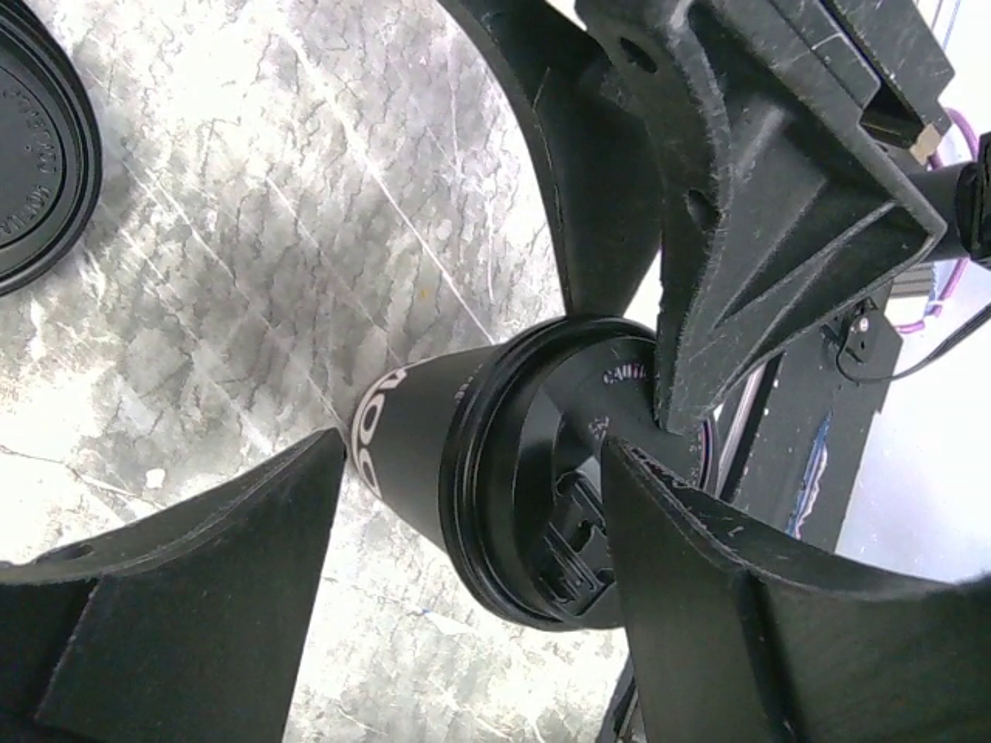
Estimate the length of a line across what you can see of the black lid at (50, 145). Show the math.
Real size ≈ 6.4 cm
Endpoints: (50, 36), (50, 268)
Size in pixels = 268 − 36 = 232 px
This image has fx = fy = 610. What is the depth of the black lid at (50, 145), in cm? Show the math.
Depth = focal length × real size ÷ size in pixels = 610 × 6.4 ÷ 232 = 16.8 cm
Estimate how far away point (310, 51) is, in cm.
23.9
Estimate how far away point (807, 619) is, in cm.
5.1
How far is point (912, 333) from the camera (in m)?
0.48
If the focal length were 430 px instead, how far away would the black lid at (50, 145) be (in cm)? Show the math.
Depth = focal length × real size ÷ size in pixels = 430 × 6.4 ÷ 232 = 11.9 cm
